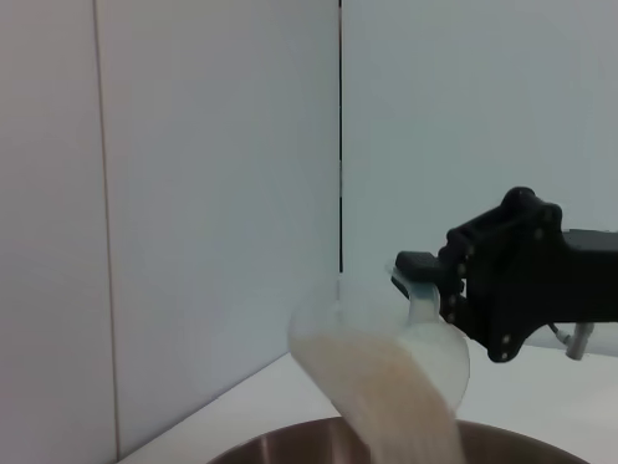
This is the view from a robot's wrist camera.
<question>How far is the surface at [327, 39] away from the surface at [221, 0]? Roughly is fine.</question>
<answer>Best guess: 0.21 metres.</answer>
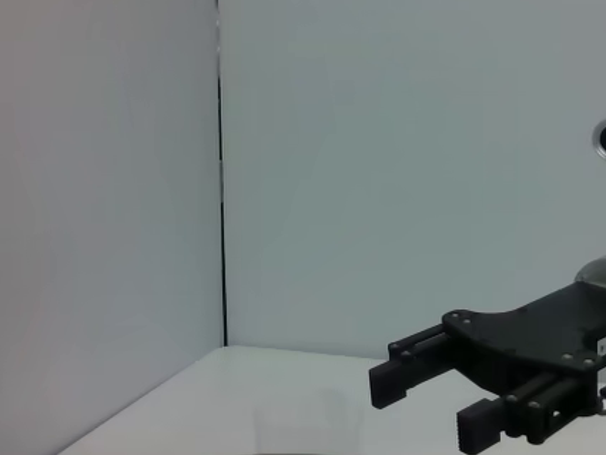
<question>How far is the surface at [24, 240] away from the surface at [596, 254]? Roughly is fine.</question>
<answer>Best guess: 0.52 metres.</answer>
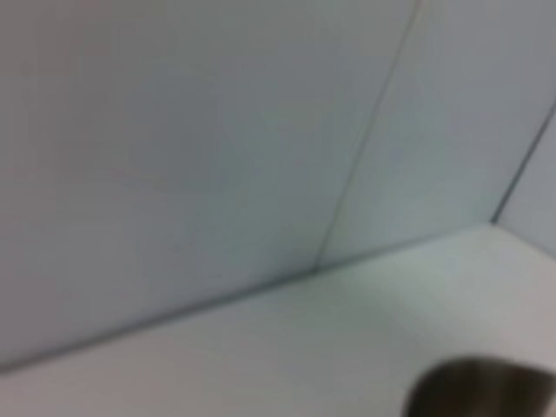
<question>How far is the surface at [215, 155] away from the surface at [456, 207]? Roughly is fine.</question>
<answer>Best guess: 0.43 metres.</answer>
